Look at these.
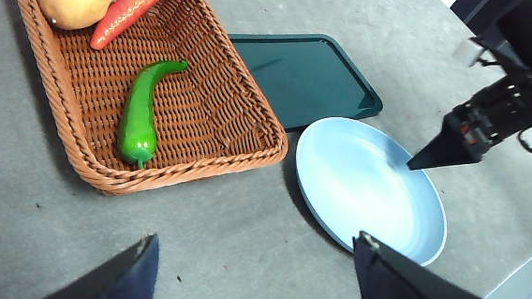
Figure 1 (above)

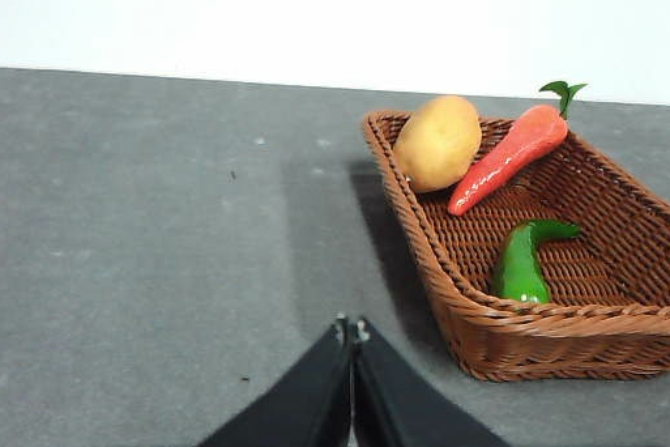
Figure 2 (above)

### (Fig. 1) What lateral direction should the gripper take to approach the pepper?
left

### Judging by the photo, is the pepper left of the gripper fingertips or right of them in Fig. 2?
right

